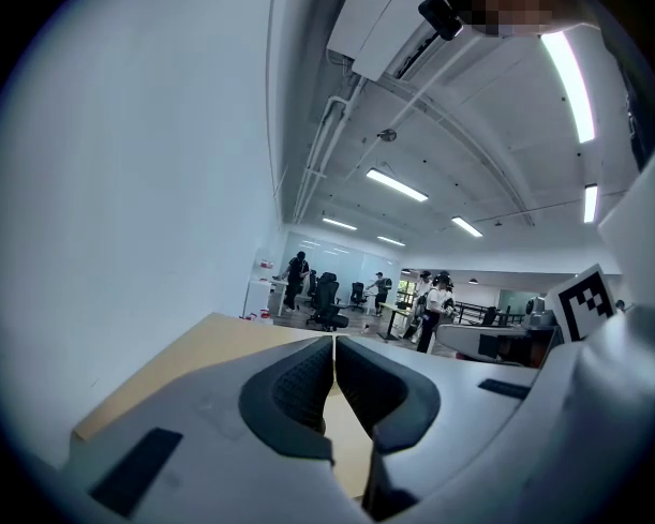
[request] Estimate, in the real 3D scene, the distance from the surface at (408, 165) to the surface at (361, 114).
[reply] ~1.40 m.
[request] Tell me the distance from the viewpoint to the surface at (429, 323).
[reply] ~1.99 m.
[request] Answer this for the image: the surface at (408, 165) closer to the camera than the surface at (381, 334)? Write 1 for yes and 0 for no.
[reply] 1
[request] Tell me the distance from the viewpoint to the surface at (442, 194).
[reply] ~3.11 m.
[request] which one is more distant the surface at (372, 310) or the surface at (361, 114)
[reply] The surface at (372, 310).
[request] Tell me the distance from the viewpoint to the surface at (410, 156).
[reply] ~2.41 m.
